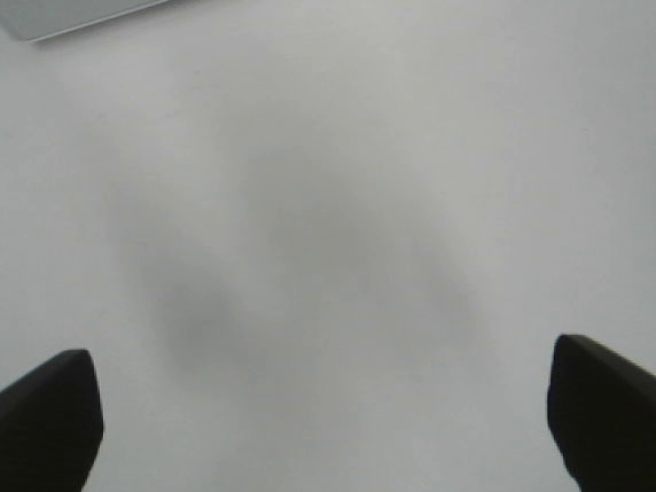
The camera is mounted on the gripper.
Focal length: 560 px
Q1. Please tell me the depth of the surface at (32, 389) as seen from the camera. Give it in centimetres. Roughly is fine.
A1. 10 cm

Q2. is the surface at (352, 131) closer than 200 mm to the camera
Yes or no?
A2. no

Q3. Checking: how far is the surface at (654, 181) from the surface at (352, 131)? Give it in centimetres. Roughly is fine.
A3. 18 cm

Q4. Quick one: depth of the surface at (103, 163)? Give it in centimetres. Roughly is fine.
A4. 30 cm

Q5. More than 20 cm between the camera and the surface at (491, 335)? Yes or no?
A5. yes

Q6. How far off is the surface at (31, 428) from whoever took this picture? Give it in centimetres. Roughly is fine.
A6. 9 cm

